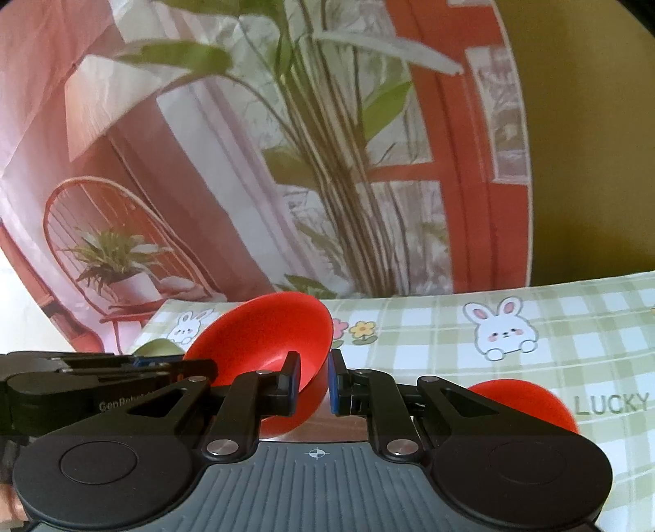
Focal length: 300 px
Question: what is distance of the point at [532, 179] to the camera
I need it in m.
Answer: 0.263 m

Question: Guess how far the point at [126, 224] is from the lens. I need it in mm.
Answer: 467 mm

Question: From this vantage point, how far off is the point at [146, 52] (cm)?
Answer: 25.2 cm

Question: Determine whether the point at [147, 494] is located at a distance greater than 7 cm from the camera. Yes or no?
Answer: No

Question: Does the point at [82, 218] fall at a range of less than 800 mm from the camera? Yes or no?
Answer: Yes

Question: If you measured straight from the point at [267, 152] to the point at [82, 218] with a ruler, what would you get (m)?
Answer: 0.417 m

